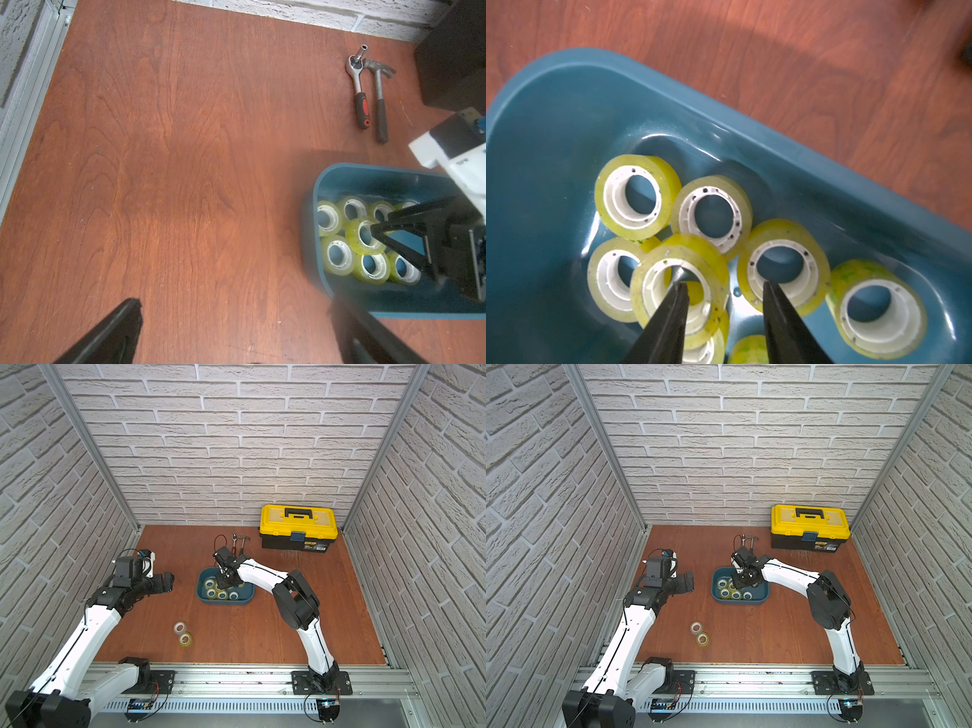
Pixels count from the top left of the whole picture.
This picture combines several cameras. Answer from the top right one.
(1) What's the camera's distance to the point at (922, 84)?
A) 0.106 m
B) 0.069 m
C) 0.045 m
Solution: A) 0.106 m
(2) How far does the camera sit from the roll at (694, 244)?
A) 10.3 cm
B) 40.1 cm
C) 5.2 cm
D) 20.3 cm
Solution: A) 10.3 cm
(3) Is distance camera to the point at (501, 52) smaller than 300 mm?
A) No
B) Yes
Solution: B) Yes
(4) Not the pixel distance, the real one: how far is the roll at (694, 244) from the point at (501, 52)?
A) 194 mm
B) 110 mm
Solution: A) 194 mm
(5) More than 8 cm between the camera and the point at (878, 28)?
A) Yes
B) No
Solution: A) Yes
